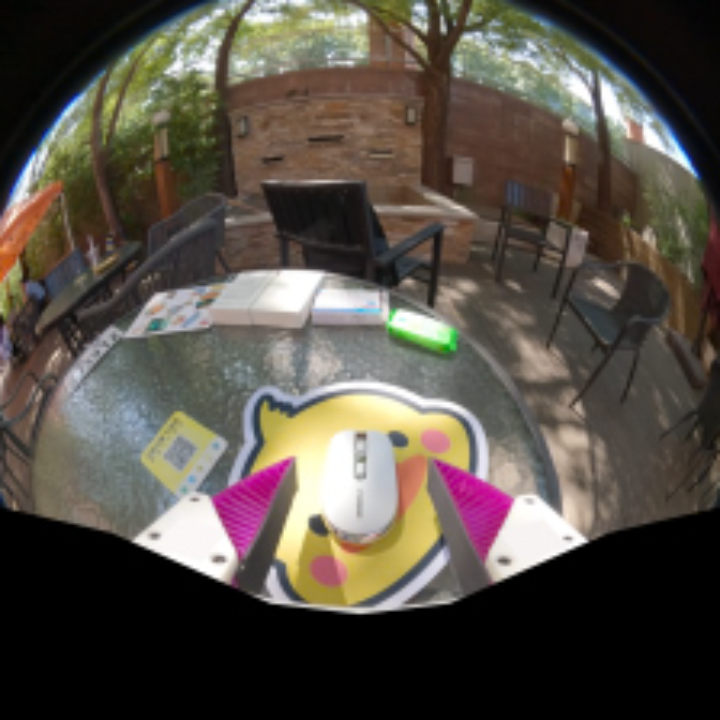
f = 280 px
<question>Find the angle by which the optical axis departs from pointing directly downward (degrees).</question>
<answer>47</answer>
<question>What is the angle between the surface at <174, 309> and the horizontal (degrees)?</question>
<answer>1</answer>
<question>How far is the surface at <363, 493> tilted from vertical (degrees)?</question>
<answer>83</answer>
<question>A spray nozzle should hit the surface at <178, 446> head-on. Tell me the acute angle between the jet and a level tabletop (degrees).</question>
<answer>90</answer>
